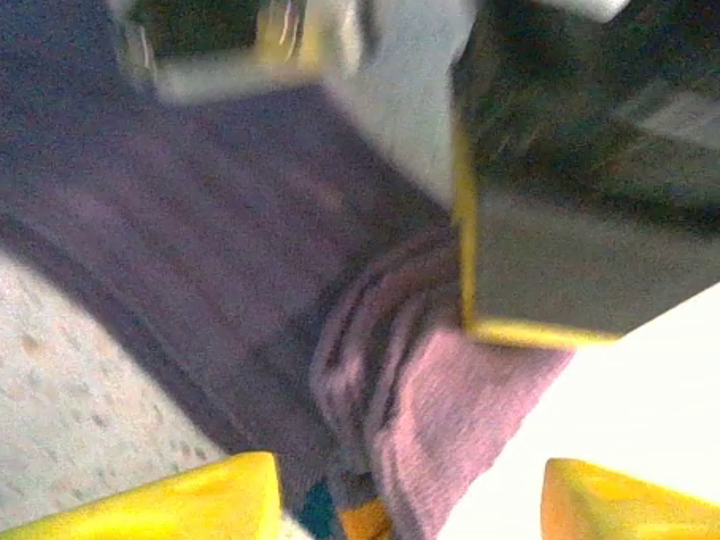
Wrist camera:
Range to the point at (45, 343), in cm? That's 15.6 cm.
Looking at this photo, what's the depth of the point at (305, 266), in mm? Estimated at 171 mm.
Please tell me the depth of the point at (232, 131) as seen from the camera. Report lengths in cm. It's 17.7 cm away.
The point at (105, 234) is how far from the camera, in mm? It's about 165 mm away.
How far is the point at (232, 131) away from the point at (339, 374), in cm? Best guess: 7.6 cm.
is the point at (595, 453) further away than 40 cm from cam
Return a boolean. false
